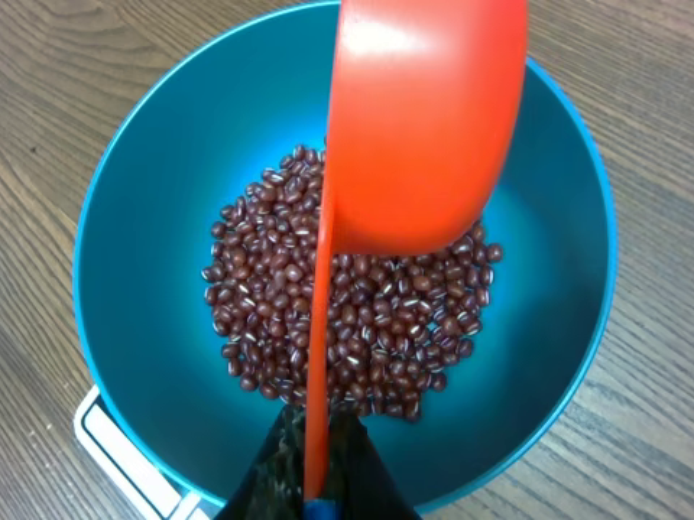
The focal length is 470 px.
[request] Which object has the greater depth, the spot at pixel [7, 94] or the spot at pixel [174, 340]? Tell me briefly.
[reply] That would be the spot at pixel [7, 94].
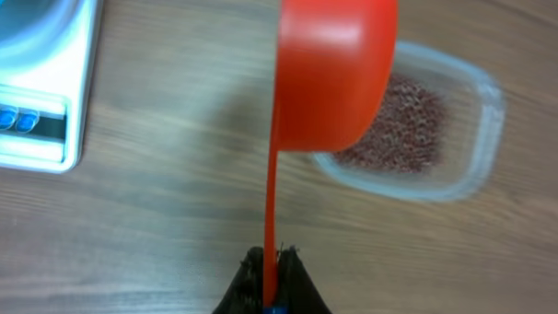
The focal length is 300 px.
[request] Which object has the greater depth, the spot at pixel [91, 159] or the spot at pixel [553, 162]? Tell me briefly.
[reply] That would be the spot at pixel [553, 162].
